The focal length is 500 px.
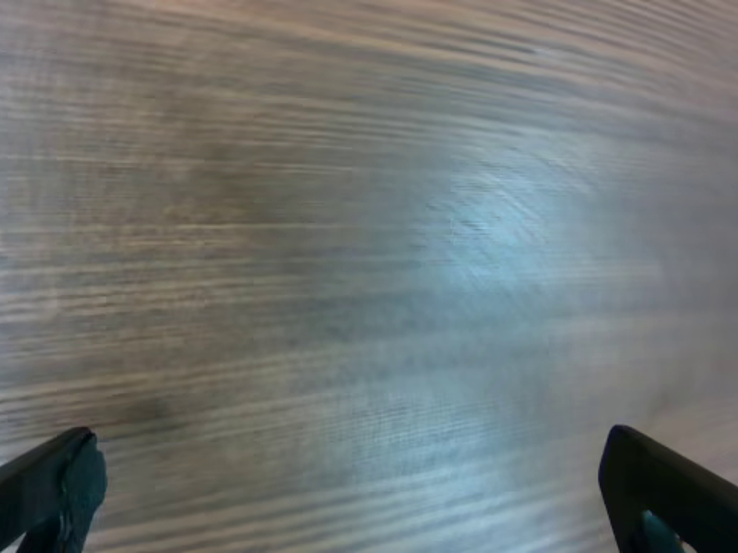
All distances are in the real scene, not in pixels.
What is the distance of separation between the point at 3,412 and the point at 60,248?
0.038 meters

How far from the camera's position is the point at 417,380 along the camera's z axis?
15.4cm

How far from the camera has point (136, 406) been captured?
0.384 ft

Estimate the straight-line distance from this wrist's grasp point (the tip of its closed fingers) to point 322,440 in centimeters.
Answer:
5.0

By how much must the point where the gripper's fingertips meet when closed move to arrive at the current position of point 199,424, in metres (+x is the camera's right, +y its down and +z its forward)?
(-0.039, 0.004, 0.030)

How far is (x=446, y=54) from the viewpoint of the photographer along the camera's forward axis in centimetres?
13.9

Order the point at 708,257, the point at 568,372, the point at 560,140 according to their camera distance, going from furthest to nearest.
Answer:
the point at 708,257 → the point at 568,372 → the point at 560,140

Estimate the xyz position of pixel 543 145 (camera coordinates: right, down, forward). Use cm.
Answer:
(5.6, -4.2, 16.1)

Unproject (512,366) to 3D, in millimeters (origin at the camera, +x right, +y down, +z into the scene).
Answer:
(49, 31, 171)

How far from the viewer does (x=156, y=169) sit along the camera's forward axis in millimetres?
110

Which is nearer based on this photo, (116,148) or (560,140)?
(116,148)

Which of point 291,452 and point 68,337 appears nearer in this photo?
point 68,337

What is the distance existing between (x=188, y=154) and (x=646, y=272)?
0.566 feet

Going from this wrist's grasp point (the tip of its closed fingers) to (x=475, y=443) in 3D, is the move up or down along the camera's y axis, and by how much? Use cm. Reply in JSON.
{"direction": "down", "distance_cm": 2.3}

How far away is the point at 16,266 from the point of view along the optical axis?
0.101 meters

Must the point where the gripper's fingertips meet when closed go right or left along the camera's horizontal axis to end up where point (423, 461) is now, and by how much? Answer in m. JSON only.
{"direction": "right", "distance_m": 0.021}

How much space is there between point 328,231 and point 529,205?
0.231 feet

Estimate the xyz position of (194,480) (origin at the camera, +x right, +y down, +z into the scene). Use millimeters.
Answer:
(-45, 53, 127)

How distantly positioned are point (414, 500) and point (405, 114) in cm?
12.0

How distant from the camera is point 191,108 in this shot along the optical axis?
11.2 centimetres

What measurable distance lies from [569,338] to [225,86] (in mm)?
142

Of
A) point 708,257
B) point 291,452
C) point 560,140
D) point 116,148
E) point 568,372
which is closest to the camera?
point 116,148

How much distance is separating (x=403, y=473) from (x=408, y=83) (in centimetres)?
11.7

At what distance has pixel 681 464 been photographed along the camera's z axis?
0.077m

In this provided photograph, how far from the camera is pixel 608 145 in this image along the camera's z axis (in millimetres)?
174

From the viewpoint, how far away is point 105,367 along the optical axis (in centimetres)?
11.2
